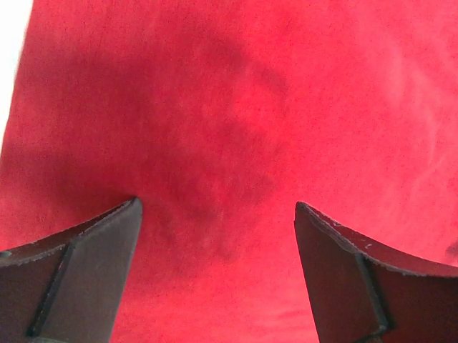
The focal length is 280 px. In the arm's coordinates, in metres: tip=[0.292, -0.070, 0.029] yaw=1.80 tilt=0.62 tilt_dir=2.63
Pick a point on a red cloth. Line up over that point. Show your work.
Red cloth: at (226, 112)
Going straight down, the gripper lands at: (204, 190)
Offset right in the picture ≈ 0.014 m
Offset up in the picture ≈ 0.045 m
Picture right, in the arm's axes = (cos(yaw), sin(yaw)) = (cos(1.80), sin(1.80)) = (-0.227, 0.974)
Picture up, in the arm's axes = (-sin(yaw), cos(yaw)) = (-0.974, -0.227)
Move = offset right × picture right + offset up × picture up = 0.014 × (-0.227, 0.974) + 0.045 × (-0.974, -0.227) = (-0.047, 0.003) m
New position = tip + move = (0.292, -0.070) + (-0.047, 0.003) = (0.245, -0.067) m
Distance to move = √((-0.047)² + 0.003²) = 0.047 m
Lined up before moving (within 0.02 m)? 0.047 ≥ 0.02, so no
